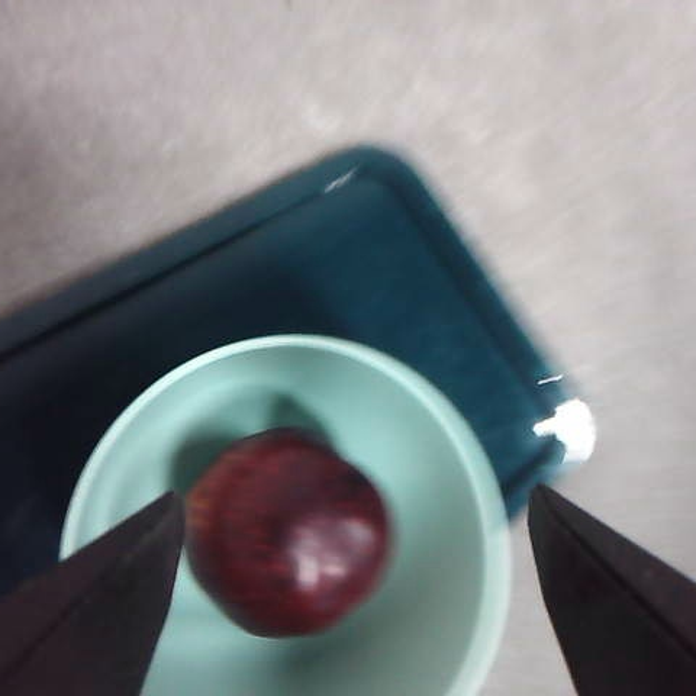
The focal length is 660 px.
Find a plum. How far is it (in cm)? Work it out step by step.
Pixel: (287, 529)
Endpoints: (213, 462), (356, 606)
Size in the image = √((356 − 213)² + (606 − 462)²) = 203 px
Real size ≈ 5.9 cm
Depth = focal length × real size ÷ size in the image = 660 × 5.9 ÷ 203 = 19.2 cm
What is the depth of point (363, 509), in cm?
18.7
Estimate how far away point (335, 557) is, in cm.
17.8
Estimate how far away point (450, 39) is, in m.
0.318
